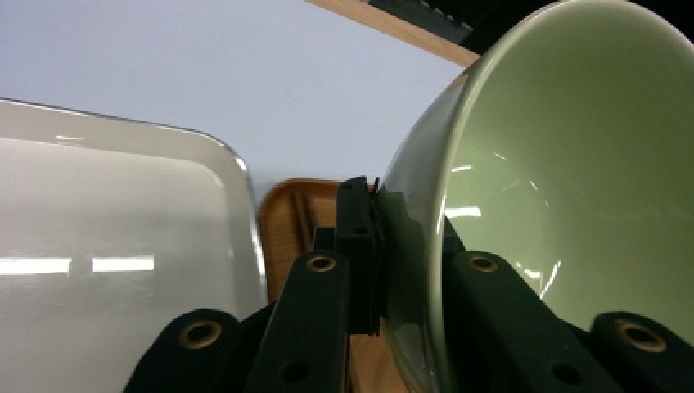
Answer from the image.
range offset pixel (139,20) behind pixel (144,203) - 5.8 cm
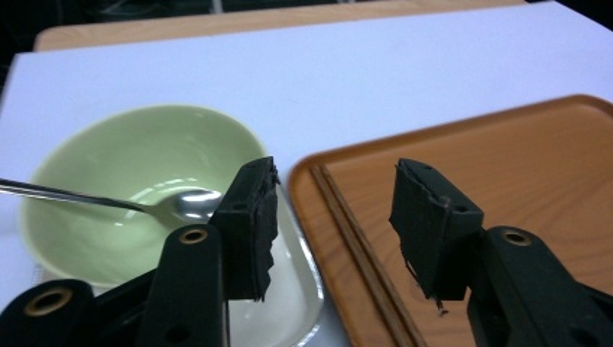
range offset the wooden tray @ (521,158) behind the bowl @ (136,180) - 7.9 cm
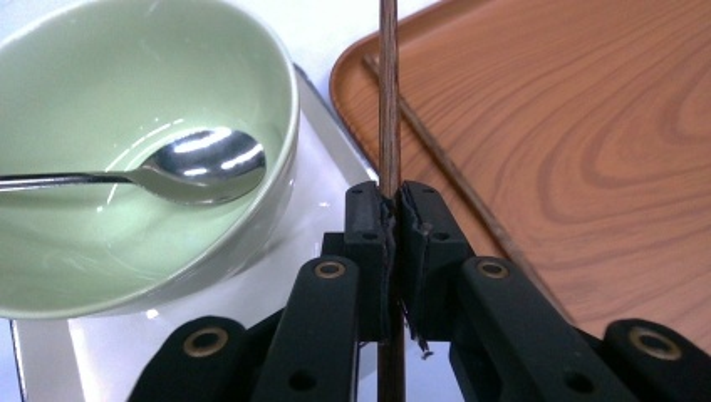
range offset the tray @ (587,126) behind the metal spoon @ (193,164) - 2.4 cm
